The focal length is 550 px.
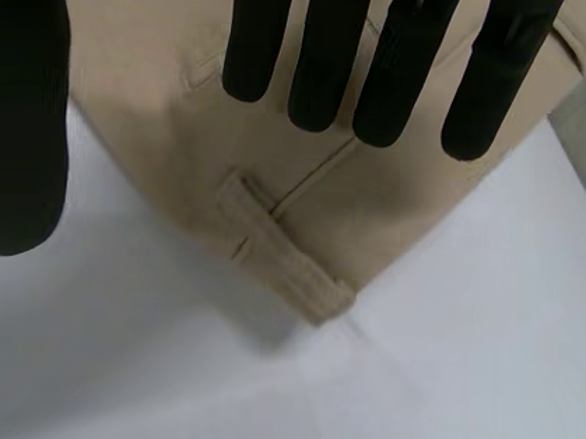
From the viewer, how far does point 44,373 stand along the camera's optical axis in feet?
0.540

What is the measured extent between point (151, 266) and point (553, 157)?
54.8 centimetres

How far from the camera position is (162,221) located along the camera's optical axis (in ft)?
0.706

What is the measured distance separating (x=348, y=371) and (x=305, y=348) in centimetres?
2.5

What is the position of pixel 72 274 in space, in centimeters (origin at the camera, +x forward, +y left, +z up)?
(18.3, 7.5, -1.9)

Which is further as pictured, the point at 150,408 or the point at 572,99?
the point at 572,99

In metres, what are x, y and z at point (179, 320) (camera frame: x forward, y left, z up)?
(0.201, 0.042, -0.037)

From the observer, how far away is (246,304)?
0.736 feet

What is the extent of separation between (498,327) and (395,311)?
101 mm

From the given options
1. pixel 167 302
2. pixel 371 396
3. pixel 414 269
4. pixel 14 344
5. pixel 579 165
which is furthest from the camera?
pixel 579 165

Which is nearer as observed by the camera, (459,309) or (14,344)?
(14,344)

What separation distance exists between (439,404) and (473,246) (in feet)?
0.437

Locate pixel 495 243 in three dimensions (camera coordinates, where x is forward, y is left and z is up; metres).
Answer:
(0.404, -0.145, -0.018)

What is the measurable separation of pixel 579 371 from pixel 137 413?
34.7cm

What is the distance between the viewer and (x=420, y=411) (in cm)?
26.4

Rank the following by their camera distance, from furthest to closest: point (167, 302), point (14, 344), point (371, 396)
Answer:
point (371, 396) → point (167, 302) → point (14, 344)

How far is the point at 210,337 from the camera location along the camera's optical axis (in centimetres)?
20.7

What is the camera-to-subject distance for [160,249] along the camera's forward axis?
0.209m

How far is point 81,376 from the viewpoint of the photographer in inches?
6.74

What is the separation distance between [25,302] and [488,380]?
24.9 centimetres

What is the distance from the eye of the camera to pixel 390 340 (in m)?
0.271

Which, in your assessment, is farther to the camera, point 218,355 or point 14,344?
point 218,355

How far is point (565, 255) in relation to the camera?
19.75 inches
